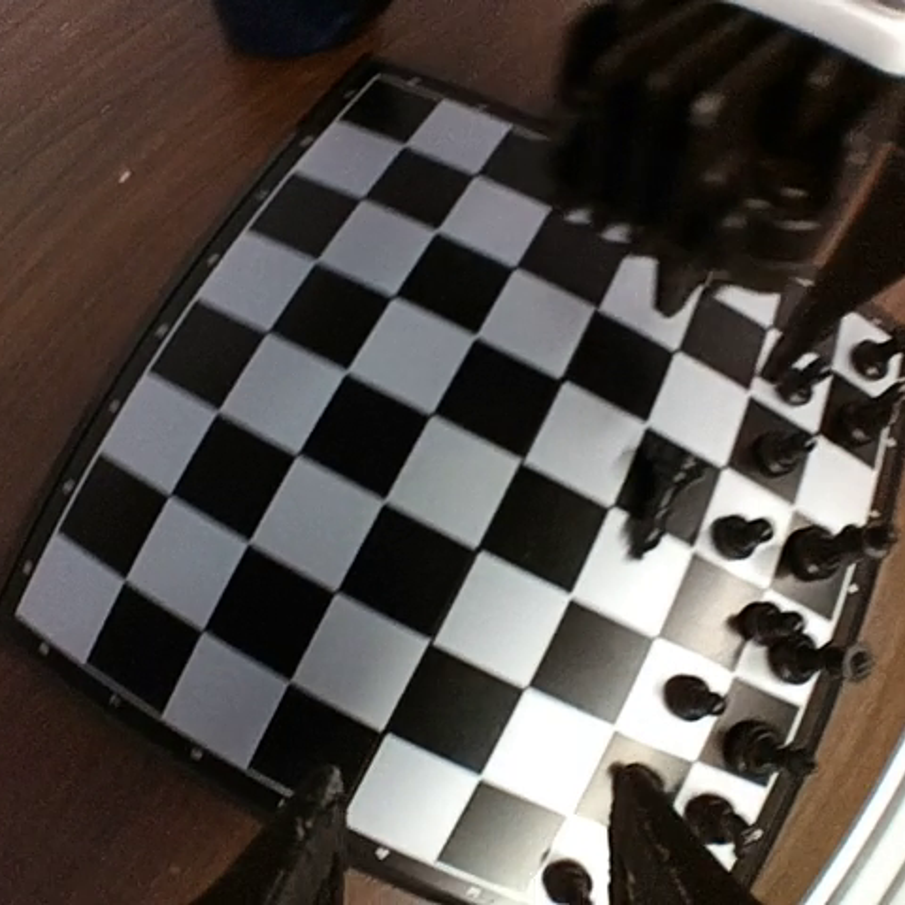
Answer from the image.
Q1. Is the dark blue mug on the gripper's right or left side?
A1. Left.

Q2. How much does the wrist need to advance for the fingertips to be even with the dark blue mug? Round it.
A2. Roughly 9 inches.

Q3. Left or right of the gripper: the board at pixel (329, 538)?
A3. Left.

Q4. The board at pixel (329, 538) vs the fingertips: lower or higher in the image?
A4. Higher.

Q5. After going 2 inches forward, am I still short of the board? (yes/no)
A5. Yes.

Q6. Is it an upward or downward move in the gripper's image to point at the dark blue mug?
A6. Up.

